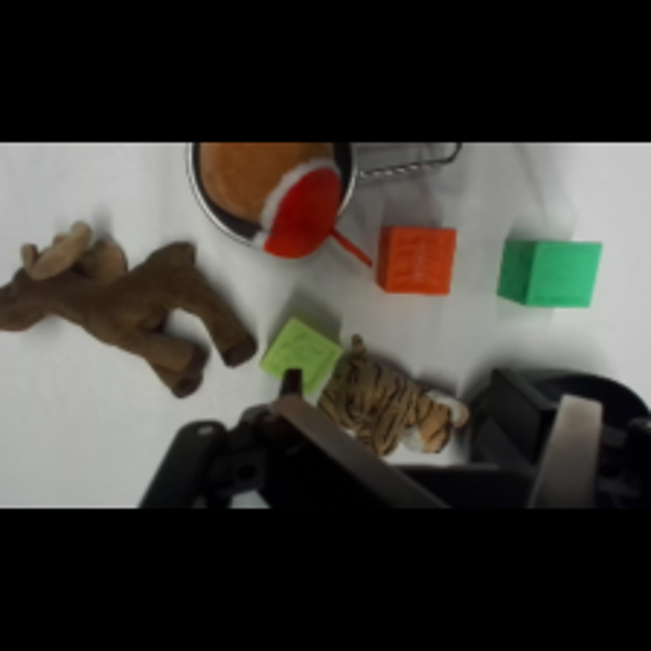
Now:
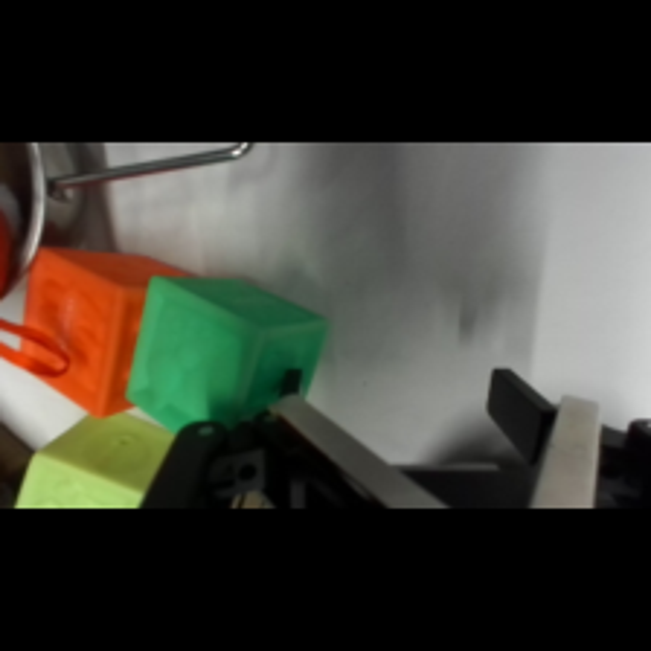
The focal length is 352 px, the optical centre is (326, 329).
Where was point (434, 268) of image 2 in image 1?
[501, 249]
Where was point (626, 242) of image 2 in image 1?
[603, 248]
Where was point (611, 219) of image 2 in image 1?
[597, 234]
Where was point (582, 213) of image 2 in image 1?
[583, 229]
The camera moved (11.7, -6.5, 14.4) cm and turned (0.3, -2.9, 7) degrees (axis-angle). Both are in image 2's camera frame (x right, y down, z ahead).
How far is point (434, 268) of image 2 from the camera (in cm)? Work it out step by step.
Match in image 1: (501, 249)
Lens distortion: small
Corrected for the turn = (501, 249) rotated by (-0.3, 2.9, -7) degrees = (512, 227)
Shift in x = 512 - 434 = 78 px
Pixels from centre = 512 - 326 = 186 px
Depth = (focal length · move right - pixels from centre · move ahead) / shift = (352 · 11.7 - 186 · 14.4) / 78 = (4118.4 - 2678.4) / 78 = 1440 / 78 = 18.5 cm
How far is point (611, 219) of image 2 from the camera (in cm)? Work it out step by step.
Match in image 1: (597, 234)
Lens distortion: small
Corrected for the turn = (597, 234) rotated by (-0.3, 2.9, -7) degrees = (612, 197)
Shift in y = 197 - 219 = -22 px
Pixels from centre = 197 - 329 = -132 px
Depth = (focal length · move down - pixels from centre · move ahead) / shift = (352 · (-6.5) - (-132) · 14.4) / (-22) = (-2288 - (-1900.8)) / (-22) = -387.2 / (-22) = 17.6 cm
